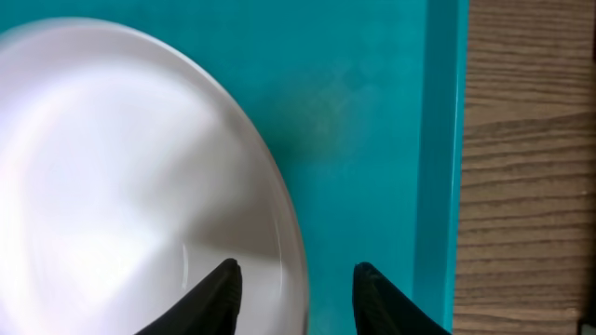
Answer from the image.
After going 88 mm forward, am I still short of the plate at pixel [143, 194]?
no
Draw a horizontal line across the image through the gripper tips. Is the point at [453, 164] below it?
No.
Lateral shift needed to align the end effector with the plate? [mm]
For the plate: 80 mm to the left.
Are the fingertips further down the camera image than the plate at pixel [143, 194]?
Yes.
